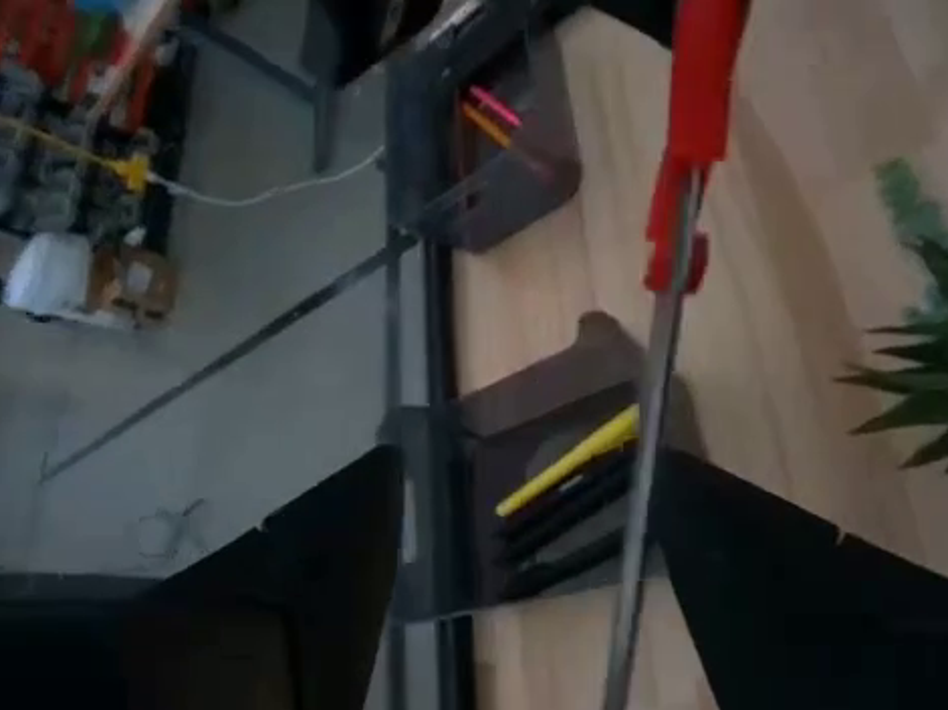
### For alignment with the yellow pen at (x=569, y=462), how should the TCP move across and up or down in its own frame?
Right 1.7in, down 5.5in

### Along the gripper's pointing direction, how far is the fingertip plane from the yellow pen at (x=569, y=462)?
10.5in

